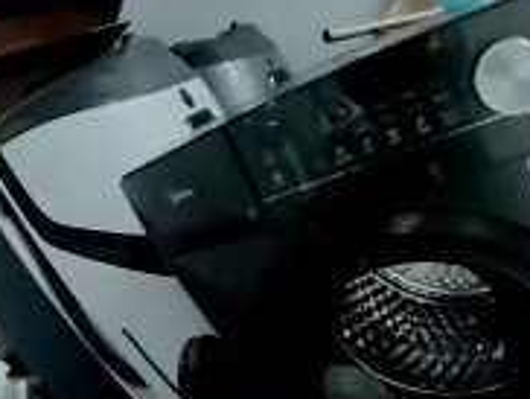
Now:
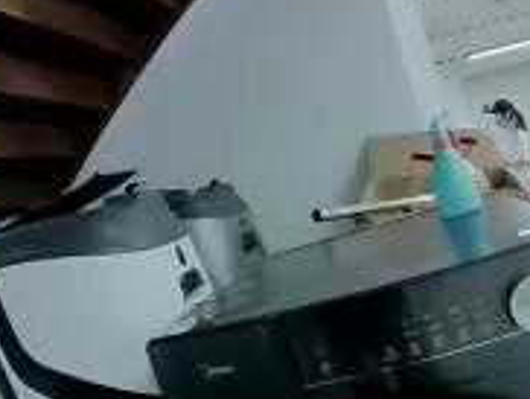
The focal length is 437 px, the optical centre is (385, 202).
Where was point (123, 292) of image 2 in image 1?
[128, 142]
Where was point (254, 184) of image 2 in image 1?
[279, 20]
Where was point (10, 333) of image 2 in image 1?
[30, 202]
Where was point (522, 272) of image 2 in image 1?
[492, 38]
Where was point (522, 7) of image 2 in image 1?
out of view
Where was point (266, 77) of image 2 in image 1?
out of view
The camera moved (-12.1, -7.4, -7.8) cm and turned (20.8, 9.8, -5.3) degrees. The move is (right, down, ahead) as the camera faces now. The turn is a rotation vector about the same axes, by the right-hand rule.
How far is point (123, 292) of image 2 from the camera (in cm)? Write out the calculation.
In image 1: (128, 142)
Lens distortion: too large to triangulate
Depth ≈ 72.5 cm
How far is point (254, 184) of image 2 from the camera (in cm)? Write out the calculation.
In image 1: (279, 20)
Lens distortion: too large to triangulate
Depth ≈ 190.3 cm
